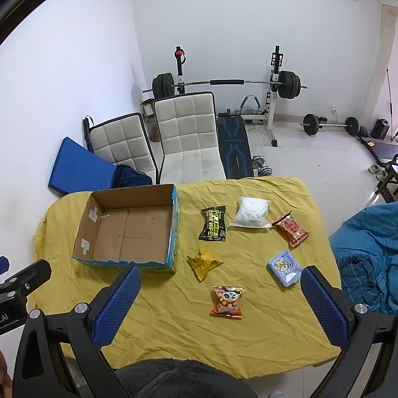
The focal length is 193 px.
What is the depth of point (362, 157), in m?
1.880
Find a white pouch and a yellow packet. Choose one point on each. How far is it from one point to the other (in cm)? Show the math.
White pouch: at (252, 212), depth ≈ 57.6 cm
Yellow packet: at (204, 263), depth ≈ 50.9 cm
Gap across the image ≈ 19.7 cm
Depth gap = 57.6 - 50.9 = 6.7 cm
Distance = √(gap across the image² + depth gap²) = √(19.7² + 6.7²) = 20.8 cm
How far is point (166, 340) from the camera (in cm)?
41.4
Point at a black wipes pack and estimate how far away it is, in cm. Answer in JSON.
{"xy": [213, 223], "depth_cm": 60.6}
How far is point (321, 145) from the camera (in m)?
1.969
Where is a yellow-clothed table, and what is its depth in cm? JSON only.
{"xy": [269, 312], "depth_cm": 45.2}
